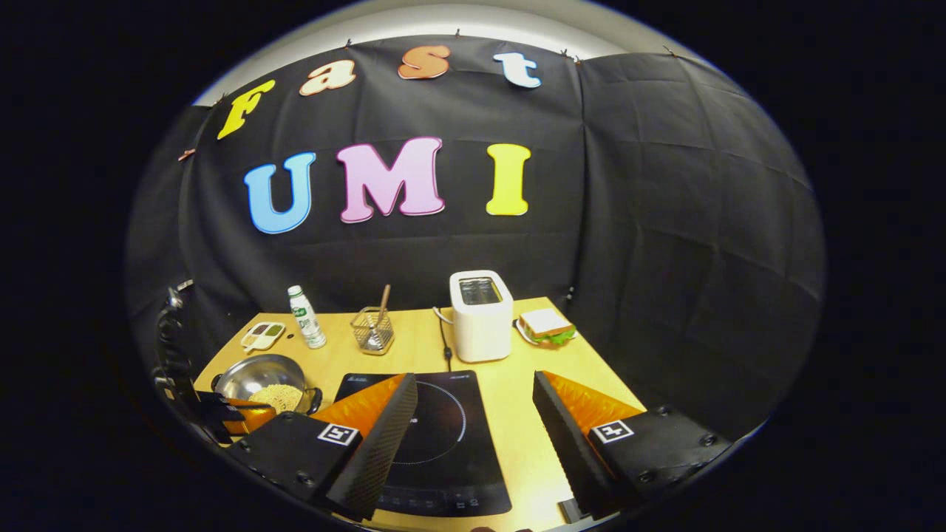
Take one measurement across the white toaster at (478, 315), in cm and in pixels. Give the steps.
Actual span ≈ 11.9 cm
Opposite edges: (453, 318), (512, 312)
Span in the image = sqrt((512 - 453)^2 + (318 - 312)^2) = 59 px
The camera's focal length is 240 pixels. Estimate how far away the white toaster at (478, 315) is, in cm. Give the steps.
Distance = focal length * actual span / span in the image = 240 * 11.9 / 59 = 48.4 cm
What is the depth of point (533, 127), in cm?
75.7
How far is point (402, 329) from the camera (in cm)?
66.3
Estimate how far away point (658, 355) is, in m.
0.631
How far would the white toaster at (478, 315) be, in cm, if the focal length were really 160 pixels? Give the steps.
Distance = focal length * actual span / span in the image = 160 * 11.9 / 59 = 32.3 cm
